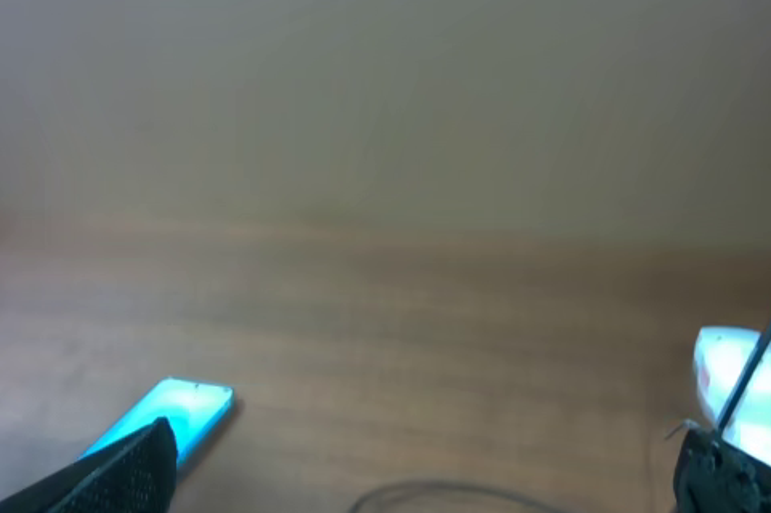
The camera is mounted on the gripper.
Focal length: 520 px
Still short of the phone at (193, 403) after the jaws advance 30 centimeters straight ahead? no
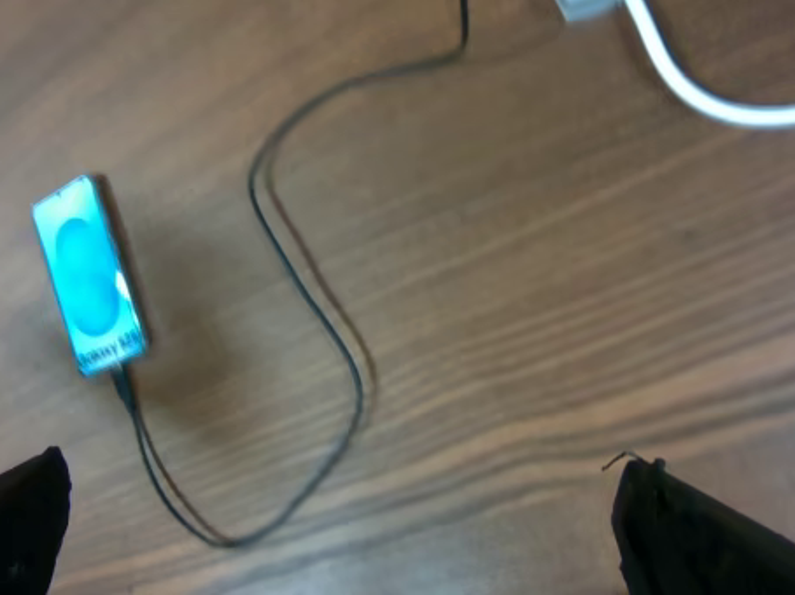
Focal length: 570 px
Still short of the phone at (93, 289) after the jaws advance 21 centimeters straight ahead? yes
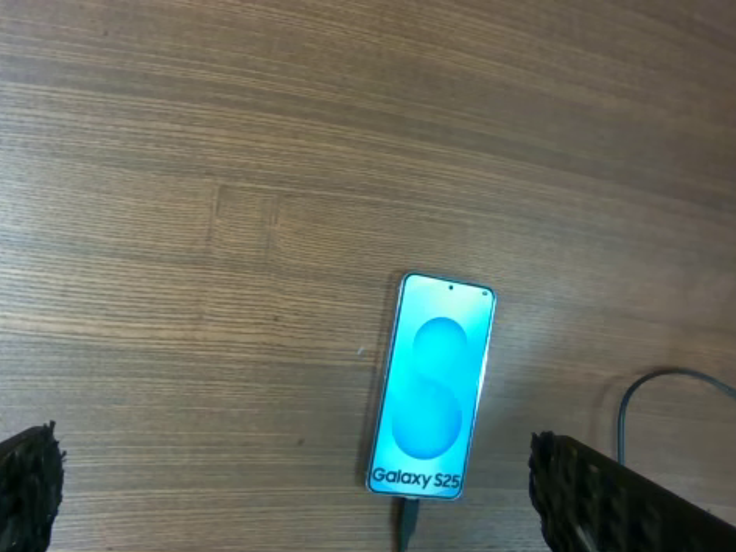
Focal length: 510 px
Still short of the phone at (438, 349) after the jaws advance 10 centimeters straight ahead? yes
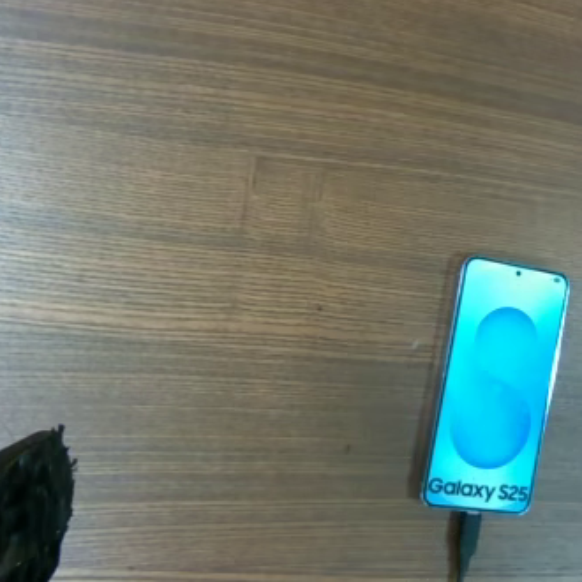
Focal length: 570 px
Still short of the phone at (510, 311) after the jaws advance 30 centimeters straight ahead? no
